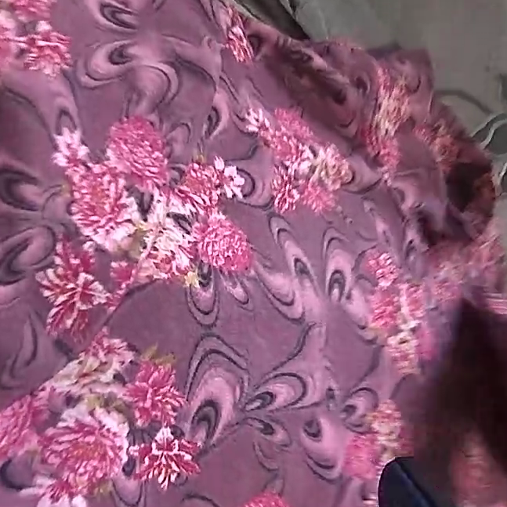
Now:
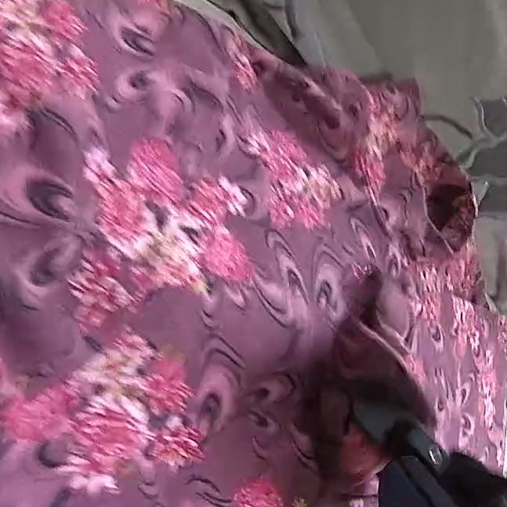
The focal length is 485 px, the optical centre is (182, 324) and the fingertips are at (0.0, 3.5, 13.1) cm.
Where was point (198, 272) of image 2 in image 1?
[189, 263]
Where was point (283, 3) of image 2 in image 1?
out of view
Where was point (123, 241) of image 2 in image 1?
[99, 232]
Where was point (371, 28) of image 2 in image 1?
out of view
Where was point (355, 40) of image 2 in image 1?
[359, 9]
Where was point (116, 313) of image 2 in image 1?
[92, 314]
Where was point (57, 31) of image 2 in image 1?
[21, 6]
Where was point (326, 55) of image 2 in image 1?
[328, 25]
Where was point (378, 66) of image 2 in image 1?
[386, 36]
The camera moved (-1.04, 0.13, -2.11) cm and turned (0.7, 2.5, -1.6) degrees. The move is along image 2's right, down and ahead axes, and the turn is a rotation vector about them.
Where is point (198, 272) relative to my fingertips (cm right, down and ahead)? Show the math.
Same point in image 1: (189, 263)
Lens distortion: small
With the camera's turn undone = (189, 263) rotated by (-0.7, -2.5, 1.6) degrees = (169, 269)
Parallax in x = 169 − 198 = -29 px
Pixels from centre = 169 − 182 = -13 px
Depth = (focal length × move right − pixels from centre × move ahead) ÷ parallax = (485 × (-1.04) − (-13) × (-2.11)) ÷ (-29) = (-504.4 − 27.43) ÷ (-29) = -531.83 ÷ (-29) = 18.3 cm
Right of the camera = (x − centre x) × depth ÷ focal length = (198 − 182) × 18.3 ÷ 485 = 0.6 cm
Down from the camera = (y − centre y) × depth ÷ focal length = (272 − 324) × 18.3 ÷ 485 = -2.0 cm
Offset = (right, down, depth) − fingertips = (0.6, -2.0, 18.3) − (0.0, 3.5, 13.1) = (0.6, -5.5, 5.2) cm
Between the fingers? no
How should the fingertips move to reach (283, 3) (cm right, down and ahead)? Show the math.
Same point in image 1: out of view, so can't triangulate
Depth ≈ 21.7 cm
Right of the camera ≈ 5.5 cm
Down from the camera ≈ -17.4 cm
Offset = (right, down, depth) − fingertips = (5.5, -17.4, 21.7) − (0.0, 3.5, 13.1) = (5.5, -20.9, 8.6) cm
Between the fingers? no
